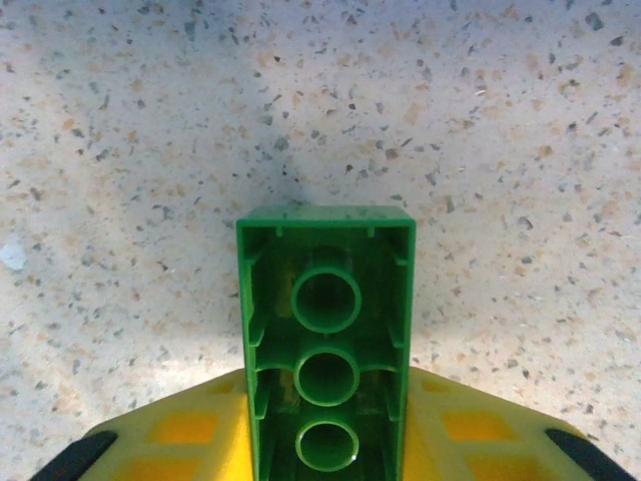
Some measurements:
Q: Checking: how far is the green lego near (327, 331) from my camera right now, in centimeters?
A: 7.3 cm.
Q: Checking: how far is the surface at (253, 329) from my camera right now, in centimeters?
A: 7.7 cm.
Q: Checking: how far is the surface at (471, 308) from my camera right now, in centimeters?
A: 11.2 cm.
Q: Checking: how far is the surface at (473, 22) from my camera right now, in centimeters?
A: 9.7 cm.
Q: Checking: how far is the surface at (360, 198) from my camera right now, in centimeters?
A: 10.6 cm.
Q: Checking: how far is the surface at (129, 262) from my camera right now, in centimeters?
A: 11.0 cm.
